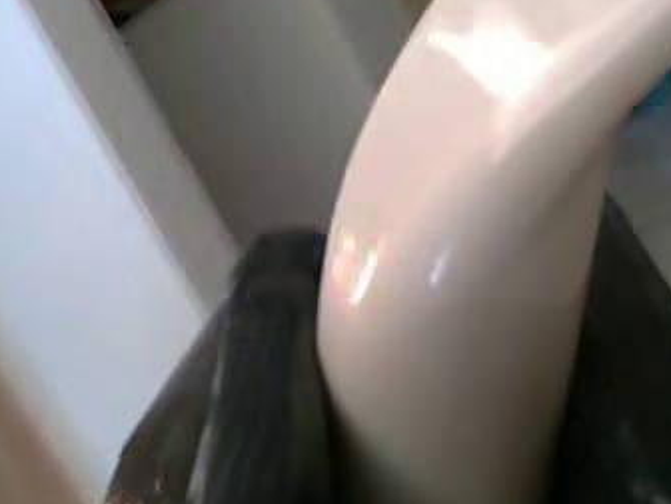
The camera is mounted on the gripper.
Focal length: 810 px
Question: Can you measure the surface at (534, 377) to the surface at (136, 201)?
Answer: about 38.5 inches

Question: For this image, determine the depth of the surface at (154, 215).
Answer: about 40.0 inches

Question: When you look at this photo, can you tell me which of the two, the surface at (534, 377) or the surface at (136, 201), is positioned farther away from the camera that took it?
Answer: the surface at (136, 201)

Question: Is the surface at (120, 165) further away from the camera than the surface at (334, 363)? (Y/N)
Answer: Y

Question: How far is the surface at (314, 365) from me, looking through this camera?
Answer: about 2.7 inches

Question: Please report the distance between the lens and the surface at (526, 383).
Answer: about 2.4 inches

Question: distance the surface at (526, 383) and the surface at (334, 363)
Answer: about 0.6 inches

